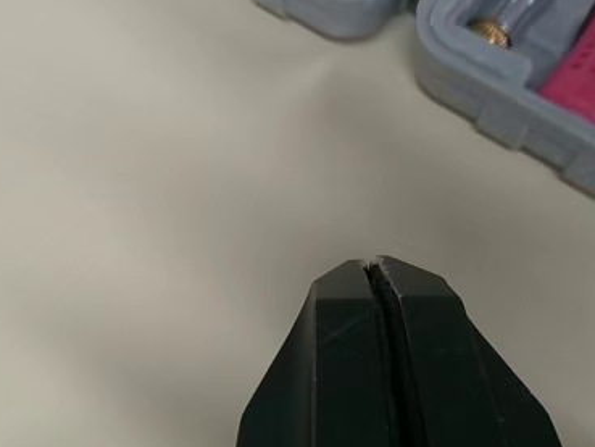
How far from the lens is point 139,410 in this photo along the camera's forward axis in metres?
0.138

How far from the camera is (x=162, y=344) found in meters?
0.145

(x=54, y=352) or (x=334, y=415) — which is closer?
(x=334, y=415)

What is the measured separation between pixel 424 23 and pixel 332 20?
2.6 cm

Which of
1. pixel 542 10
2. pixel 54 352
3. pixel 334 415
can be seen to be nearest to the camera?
pixel 334 415

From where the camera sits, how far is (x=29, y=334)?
146 mm

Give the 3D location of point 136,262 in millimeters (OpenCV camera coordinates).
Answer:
(-39, 9, 155)

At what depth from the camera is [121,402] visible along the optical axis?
0.139 metres

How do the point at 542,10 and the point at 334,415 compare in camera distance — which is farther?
the point at 542,10

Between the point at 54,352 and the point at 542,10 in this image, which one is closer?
the point at 54,352

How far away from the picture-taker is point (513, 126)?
0.158m

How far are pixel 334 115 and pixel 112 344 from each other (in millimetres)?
81

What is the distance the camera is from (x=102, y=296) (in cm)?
15.1

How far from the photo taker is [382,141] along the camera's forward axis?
168mm

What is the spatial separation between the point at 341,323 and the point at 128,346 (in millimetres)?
86

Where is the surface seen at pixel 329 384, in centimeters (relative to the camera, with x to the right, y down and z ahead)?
(0.3, 1.6, 6.4)

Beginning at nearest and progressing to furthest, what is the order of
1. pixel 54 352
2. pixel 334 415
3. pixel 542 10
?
pixel 334 415, pixel 54 352, pixel 542 10

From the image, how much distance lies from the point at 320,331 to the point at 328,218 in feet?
0.291

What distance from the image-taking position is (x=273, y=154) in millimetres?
167

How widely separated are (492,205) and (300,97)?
0.059 meters

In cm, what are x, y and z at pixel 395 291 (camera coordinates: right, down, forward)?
(1.2, 0.8, 7.8)

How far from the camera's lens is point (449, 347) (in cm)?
6.8
